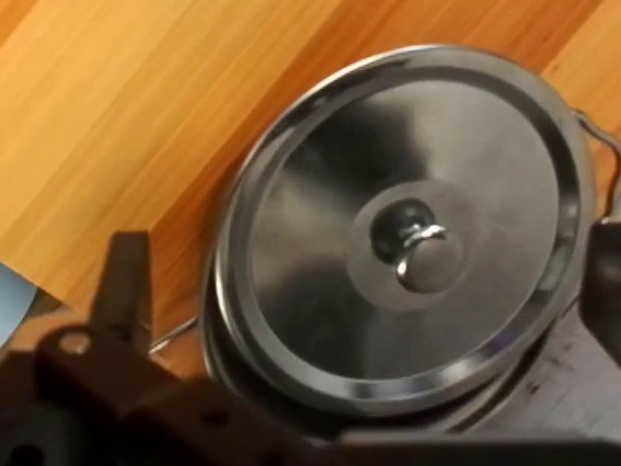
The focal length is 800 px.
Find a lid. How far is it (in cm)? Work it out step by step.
Location: (323, 322)
Edge pixels: (350, 419), (460, 46)
Size in pixels = sqrt((460 - 350)^2 + (419 - 46)^2) = 389 px
Real size: about 9.7 cm
Distance from the camera = focal length * real size / size in pixels = 800 * 9.7 / 389 = 19.9 cm
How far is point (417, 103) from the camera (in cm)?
19.2
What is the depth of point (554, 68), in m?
0.23
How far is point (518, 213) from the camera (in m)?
0.20
